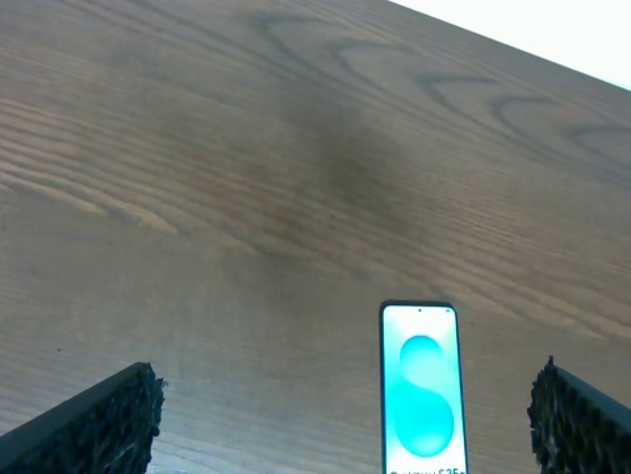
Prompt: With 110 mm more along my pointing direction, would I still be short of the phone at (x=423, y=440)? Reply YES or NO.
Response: YES

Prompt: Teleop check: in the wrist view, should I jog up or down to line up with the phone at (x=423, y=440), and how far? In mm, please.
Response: down 246

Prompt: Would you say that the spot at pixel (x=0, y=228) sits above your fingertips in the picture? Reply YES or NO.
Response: YES

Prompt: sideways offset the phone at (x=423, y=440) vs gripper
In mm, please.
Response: right 64

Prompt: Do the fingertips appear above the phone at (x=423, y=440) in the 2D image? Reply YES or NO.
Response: YES

